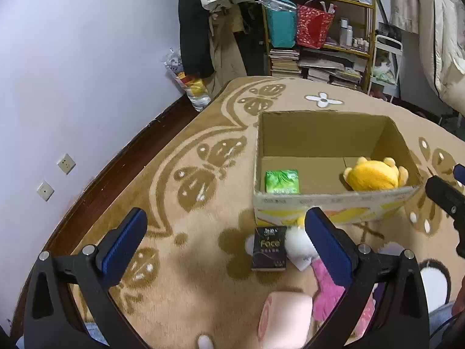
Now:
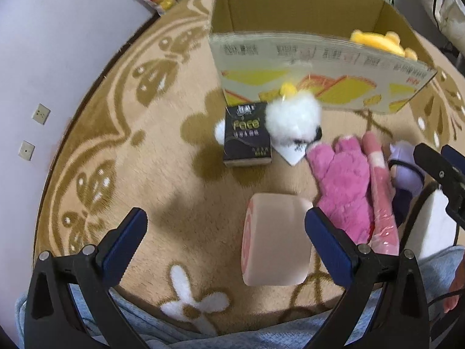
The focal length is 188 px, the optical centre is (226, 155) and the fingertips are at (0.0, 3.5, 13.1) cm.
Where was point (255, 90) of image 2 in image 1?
[279, 219]
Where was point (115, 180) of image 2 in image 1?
[158, 268]
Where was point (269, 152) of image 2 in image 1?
[285, 264]
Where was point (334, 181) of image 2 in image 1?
[329, 283]
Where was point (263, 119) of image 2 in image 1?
[283, 241]
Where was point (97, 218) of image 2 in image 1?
[136, 292]
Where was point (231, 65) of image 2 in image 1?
[266, 207]
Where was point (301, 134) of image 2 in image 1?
[308, 253]
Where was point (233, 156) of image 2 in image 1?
[258, 265]
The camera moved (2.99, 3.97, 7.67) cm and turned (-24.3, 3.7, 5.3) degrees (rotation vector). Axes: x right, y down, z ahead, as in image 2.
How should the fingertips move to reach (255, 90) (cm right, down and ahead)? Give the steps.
Same point in image 1: (279, 219)
Lens distortion: too large to triangulate
Estimated depth ≈ 18.0 cm
Right of the camera ≈ 2.9 cm
Down from the camera ≈ -6.5 cm
From the fingertips = (right, down, depth) - fingertips = (2.9, -6.5, 18.0) - (0.0, 3.5, 13.1) = (2.9, -10.0, 4.9) cm
If I closed now, would that point be between the fingertips? no
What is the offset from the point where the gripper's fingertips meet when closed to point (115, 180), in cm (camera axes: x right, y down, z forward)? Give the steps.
Same point in image 1: (158, 268)
Lens distortion: too large to triangulate
Estimated depth ≈ 20.4 cm
Right of the camera ≈ -13.9 cm
Down from the camera ≈ 3.2 cm
From the fingertips = (right, down, depth) - fingertips = (-13.9, 3.2, 20.4) - (0.0, 3.5, 13.1) = (-13.9, -0.3, 7.3) cm
If I closed now, would that point be between the fingertips? no
